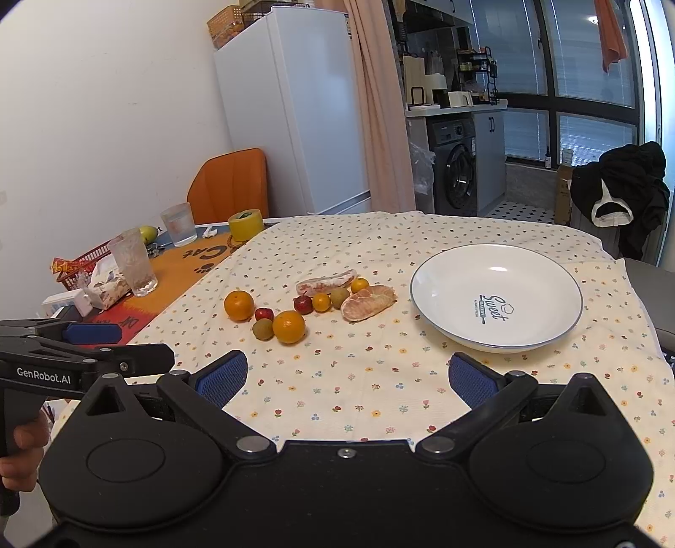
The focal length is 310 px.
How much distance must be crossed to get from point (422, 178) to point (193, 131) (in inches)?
46.13

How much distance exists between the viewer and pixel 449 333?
0.928ft

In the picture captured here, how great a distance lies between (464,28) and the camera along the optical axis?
2.035 metres

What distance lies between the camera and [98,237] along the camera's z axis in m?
1.029

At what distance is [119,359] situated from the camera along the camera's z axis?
5.67 inches

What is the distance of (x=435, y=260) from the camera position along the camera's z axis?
0.400 metres

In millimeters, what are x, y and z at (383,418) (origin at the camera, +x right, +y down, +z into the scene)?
(31, 121, 253)

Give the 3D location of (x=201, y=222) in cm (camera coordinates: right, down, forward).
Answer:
(-66.8, -25.8, 131.9)

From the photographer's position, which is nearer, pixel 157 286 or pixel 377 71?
pixel 157 286

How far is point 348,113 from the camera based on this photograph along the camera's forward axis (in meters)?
1.168

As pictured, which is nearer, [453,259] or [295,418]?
[295,418]

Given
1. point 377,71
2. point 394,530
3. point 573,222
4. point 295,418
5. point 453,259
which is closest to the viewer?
point 394,530

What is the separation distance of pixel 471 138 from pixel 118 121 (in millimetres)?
2063

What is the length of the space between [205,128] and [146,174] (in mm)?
353

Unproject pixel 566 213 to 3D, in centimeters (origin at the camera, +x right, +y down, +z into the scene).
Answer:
(168.9, -50.2, 195.9)

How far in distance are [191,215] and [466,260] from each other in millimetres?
680

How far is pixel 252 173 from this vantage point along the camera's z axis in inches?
46.33

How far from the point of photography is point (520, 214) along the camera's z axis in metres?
2.263

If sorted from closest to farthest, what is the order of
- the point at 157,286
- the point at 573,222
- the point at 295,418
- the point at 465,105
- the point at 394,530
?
the point at 394,530 → the point at 295,418 → the point at 157,286 → the point at 573,222 → the point at 465,105

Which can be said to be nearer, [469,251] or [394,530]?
[394,530]

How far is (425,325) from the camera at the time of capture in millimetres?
349

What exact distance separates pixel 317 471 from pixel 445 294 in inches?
13.87

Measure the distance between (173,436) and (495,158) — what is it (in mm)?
2711
